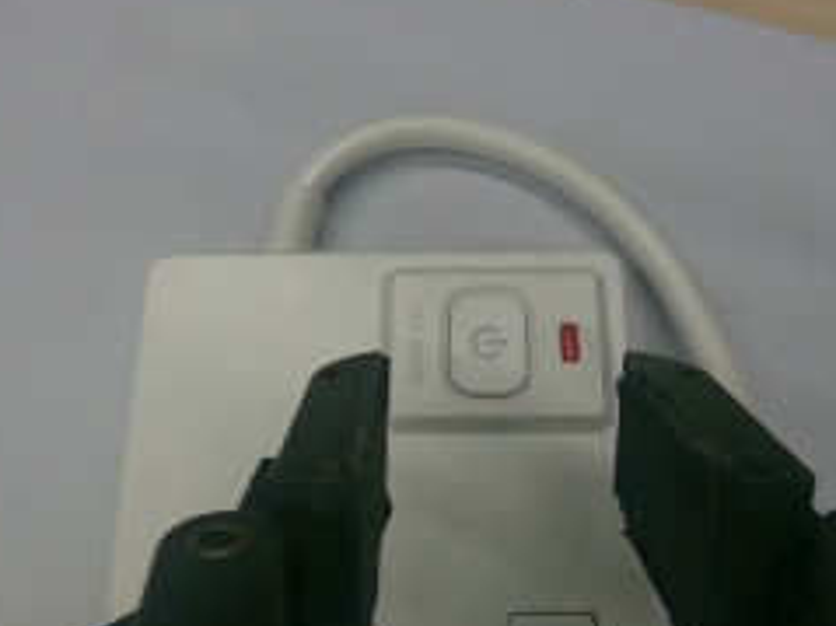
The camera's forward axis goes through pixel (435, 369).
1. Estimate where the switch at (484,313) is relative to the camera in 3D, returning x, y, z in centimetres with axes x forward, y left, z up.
(12.8, -0.8, 0.9)
